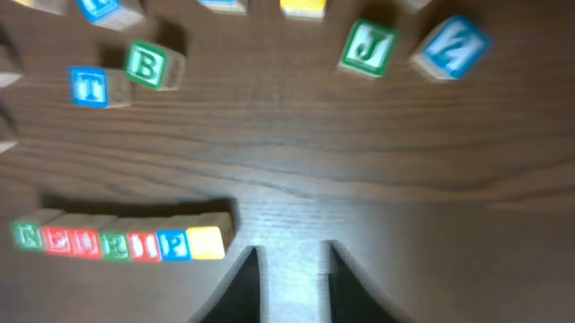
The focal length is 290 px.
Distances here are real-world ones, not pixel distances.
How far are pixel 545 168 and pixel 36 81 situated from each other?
446 millimetres

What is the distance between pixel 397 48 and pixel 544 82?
10.9cm

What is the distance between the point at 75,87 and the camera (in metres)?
0.232

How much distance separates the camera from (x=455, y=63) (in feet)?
0.620

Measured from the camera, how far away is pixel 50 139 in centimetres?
28.4

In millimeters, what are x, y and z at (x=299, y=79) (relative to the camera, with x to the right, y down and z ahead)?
(12, -65, 235)

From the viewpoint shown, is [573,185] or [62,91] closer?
[573,185]

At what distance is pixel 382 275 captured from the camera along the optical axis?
0.072 meters

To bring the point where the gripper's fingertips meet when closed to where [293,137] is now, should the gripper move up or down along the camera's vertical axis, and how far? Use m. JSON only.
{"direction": "up", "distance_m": 0.054}

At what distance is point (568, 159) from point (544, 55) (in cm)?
8.3

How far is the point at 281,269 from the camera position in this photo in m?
0.285

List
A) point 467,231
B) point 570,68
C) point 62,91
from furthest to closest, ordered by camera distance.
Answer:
point 62,91
point 467,231
point 570,68

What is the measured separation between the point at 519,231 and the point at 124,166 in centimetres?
35.8

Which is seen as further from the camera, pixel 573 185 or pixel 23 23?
pixel 23 23

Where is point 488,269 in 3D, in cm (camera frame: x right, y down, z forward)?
(17.9, 9.7, 25.4)

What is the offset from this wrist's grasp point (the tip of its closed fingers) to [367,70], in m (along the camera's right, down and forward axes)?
(0.057, -0.096, 0.103)

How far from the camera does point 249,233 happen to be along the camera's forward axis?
0.916 feet

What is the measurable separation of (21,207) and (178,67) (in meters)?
0.247

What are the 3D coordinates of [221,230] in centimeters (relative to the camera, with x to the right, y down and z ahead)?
(-5.5, 6.1, 25.3)

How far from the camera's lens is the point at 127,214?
29.3 centimetres

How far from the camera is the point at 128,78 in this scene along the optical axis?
9.92 inches

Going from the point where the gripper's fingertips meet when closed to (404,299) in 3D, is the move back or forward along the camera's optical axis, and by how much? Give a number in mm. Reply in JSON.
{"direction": "back", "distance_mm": 35}

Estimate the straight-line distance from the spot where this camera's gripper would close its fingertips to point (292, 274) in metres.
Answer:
0.205

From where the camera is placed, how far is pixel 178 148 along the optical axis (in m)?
0.267

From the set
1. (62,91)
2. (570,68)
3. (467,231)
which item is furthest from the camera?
(62,91)

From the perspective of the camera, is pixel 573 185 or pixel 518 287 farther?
pixel 518 287

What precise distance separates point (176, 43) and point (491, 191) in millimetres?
288
